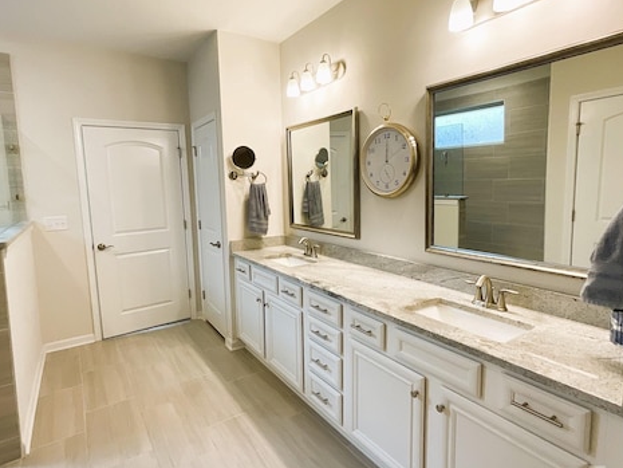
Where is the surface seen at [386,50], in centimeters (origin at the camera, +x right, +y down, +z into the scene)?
(44, -109, 208)

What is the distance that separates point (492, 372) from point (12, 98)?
145 inches

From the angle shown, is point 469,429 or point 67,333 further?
point 67,333

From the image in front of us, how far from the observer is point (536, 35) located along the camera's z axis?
57.9 inches

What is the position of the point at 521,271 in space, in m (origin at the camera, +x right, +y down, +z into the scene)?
(0.91, 0.16, 1.60)

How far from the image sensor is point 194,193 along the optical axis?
3.54m

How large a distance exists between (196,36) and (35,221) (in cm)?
204

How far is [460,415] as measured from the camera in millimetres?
1318

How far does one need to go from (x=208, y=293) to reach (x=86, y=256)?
1.13m

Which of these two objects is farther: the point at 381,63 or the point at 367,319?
the point at 381,63

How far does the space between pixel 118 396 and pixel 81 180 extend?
183 cm

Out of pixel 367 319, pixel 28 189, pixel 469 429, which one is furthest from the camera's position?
pixel 28 189

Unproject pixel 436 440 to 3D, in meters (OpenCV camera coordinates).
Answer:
(0.47, 0.79, 1.42)

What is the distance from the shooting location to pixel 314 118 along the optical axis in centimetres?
269

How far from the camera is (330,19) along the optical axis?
2.44 m

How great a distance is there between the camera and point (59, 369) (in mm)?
2787

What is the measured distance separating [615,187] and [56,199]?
368 cm

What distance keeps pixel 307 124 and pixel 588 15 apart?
1755 mm

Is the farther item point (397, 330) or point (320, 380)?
point (320, 380)

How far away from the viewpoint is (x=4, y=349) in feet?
5.82

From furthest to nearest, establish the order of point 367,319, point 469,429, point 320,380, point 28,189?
point 28,189 → point 320,380 → point 367,319 → point 469,429

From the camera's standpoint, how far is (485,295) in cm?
162

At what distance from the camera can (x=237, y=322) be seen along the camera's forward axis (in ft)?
9.89
